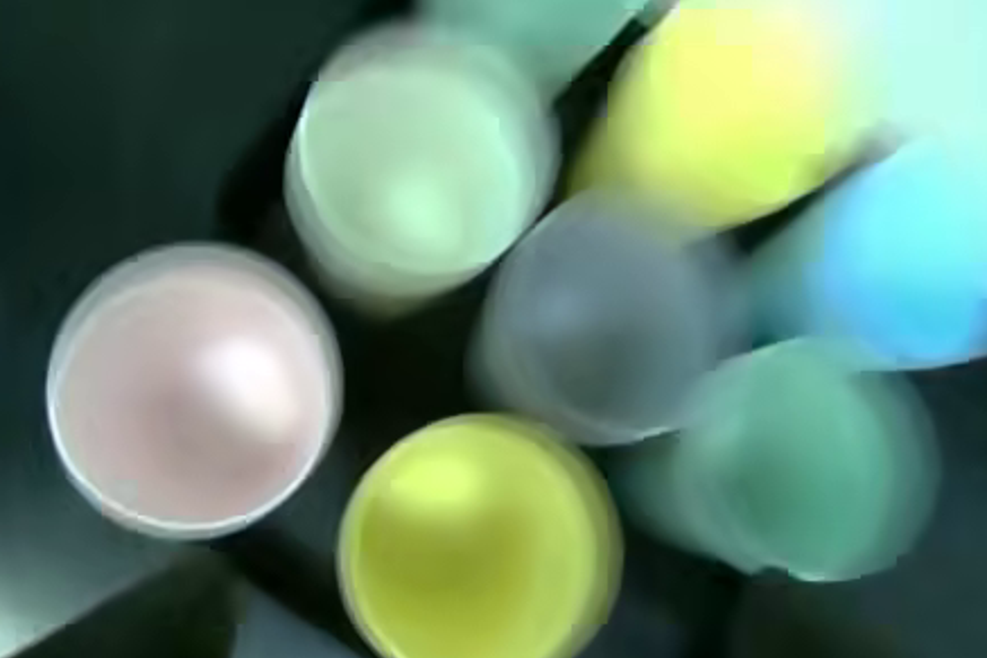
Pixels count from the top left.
* **the grey cup at (595, 313) real width:** 79 millimetres.
* **depth to the pinkish cup at (193, 392):** 211 millimetres.
* **dist the grey cup at (595, 313) to the pinkish cup at (193, 392):** 129 millimetres.
